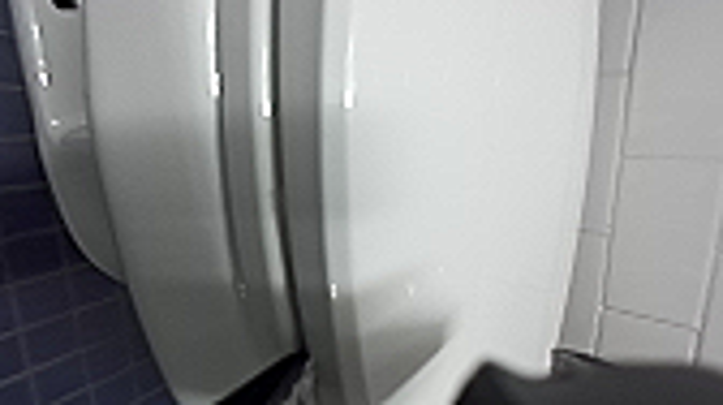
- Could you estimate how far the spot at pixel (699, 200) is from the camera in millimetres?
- 337 mm.
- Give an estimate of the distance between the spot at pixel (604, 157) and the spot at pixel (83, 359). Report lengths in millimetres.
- 636 mm.
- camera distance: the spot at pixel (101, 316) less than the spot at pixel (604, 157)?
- No.
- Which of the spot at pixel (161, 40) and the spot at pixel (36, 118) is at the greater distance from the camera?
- The spot at pixel (36, 118).
